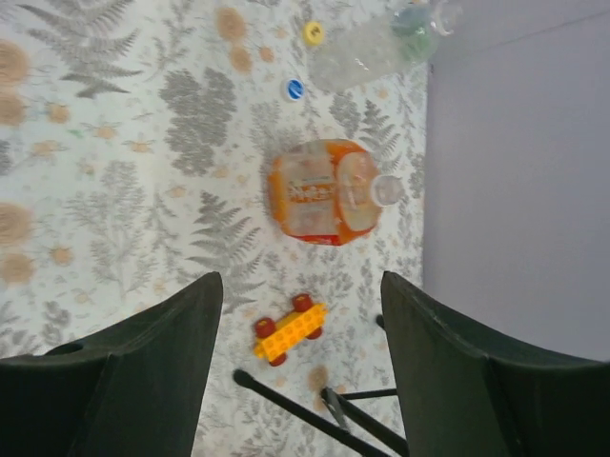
If the image is revealed gradually from the bottom up, which of the orange toy car or the small orange bottle located at column 329, row 192 appears first?
Answer:
the orange toy car
Reading the picture as a north-up map, is the small orange bottle located at column 329, row 192 further south than the orange toy car?
Answer:
no
